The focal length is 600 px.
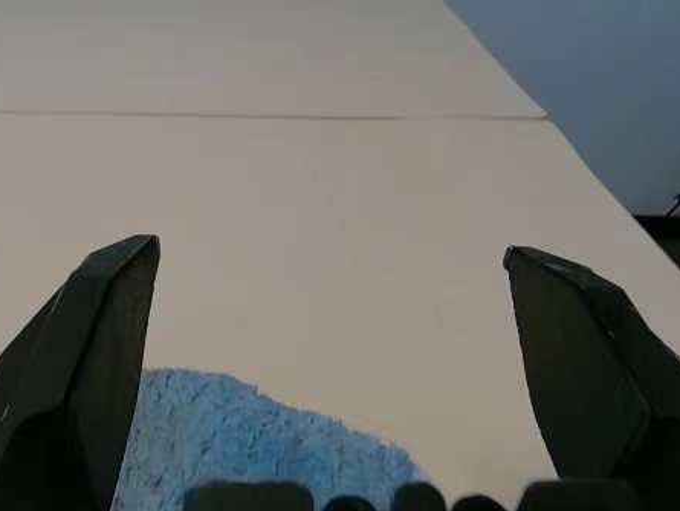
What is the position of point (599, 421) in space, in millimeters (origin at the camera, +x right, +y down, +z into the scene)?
(38, 24, 94)

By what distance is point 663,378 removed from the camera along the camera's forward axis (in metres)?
0.09

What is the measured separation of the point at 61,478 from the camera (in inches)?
3.06

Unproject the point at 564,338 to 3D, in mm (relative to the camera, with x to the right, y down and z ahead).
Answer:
(38, 14, 106)

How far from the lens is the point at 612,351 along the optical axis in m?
0.09

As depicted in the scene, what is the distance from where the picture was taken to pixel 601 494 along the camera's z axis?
6.6 cm

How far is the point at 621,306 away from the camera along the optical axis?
0.10m

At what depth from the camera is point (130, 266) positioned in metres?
0.10

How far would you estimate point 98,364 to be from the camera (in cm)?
8.6

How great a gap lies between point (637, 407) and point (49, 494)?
3.06 inches

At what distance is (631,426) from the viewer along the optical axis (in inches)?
3.38

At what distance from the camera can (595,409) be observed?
0.313ft

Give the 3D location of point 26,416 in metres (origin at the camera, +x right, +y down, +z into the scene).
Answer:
(-0.038, 0.019, 0.070)
